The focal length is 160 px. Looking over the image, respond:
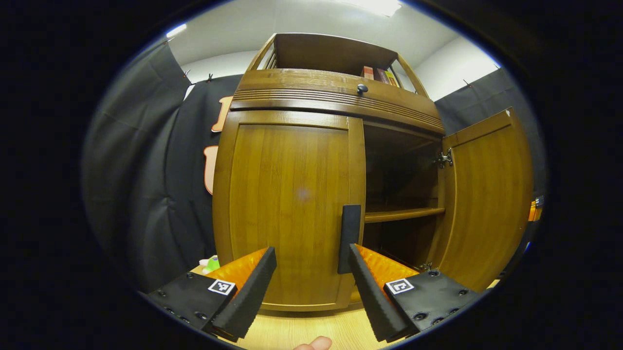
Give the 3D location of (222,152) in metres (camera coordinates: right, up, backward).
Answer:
(-0.151, 0.048, -0.236)

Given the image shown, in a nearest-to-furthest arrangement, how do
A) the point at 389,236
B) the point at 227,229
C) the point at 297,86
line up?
the point at 227,229
the point at 297,86
the point at 389,236

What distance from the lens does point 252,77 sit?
27.8 cm

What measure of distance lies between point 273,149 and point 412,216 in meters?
0.32

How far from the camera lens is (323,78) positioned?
0.963ft

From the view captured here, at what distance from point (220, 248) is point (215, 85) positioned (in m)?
1.15

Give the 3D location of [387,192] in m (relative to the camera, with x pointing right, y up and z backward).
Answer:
(0.339, -0.076, -0.620)

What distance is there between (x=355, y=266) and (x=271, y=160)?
21.1 centimetres

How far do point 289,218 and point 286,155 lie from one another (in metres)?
0.12

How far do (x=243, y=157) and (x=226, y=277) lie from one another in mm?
213

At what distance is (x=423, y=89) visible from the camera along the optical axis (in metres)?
0.33

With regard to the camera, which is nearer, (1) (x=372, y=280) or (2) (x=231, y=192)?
(1) (x=372, y=280)

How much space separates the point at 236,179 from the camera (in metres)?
0.24

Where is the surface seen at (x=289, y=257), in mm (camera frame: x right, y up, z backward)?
(-35, -159, -236)

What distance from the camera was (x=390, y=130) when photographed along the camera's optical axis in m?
0.31

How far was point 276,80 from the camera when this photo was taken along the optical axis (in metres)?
0.28

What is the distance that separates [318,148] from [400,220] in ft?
1.56

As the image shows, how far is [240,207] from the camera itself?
0.23m

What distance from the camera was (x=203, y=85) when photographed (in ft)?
2.42

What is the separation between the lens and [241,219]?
23.2cm

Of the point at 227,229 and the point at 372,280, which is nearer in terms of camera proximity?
the point at 372,280

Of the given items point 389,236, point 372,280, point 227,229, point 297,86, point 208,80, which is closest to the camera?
point 372,280

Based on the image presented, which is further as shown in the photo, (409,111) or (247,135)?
(409,111)
